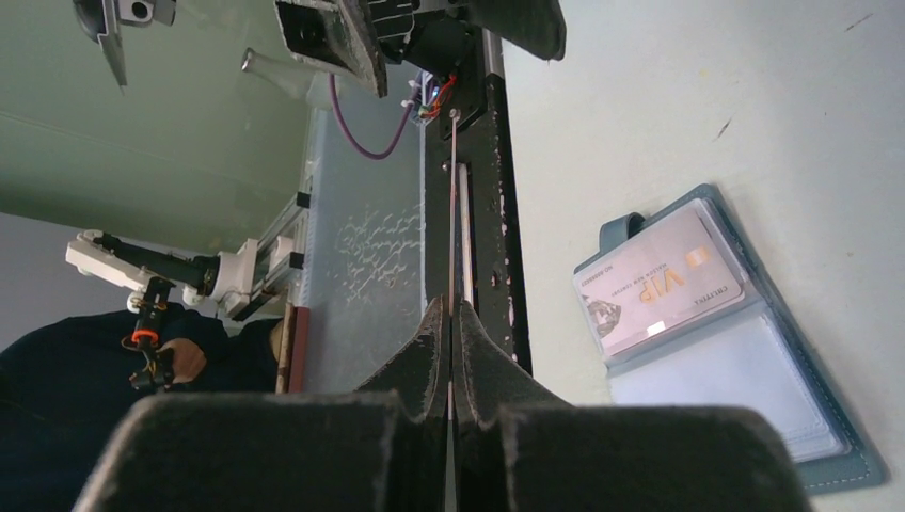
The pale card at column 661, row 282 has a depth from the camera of 26 cm.
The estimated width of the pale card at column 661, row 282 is 6 cm.
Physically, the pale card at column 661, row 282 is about 9 cm in length.
